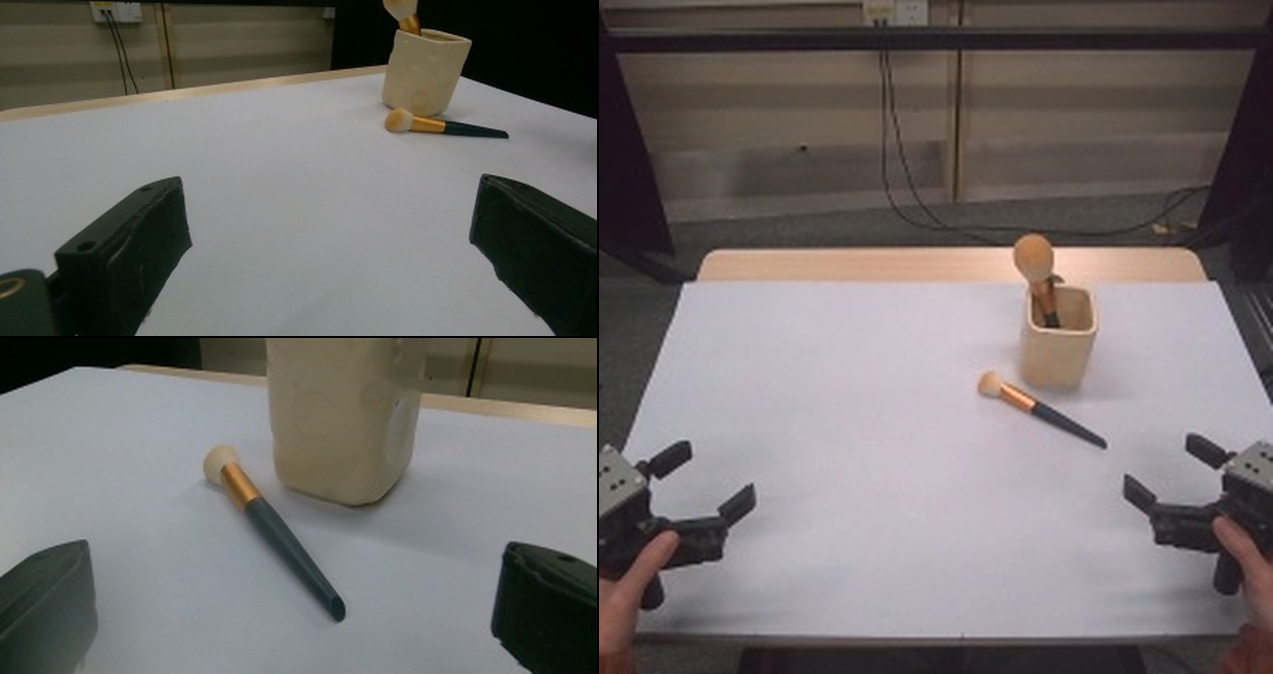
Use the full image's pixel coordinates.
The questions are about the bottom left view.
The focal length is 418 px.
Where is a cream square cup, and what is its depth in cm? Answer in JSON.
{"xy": [348, 398], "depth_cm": 22.9}
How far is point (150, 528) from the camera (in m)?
0.28
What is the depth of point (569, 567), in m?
0.07
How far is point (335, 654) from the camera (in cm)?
18.7
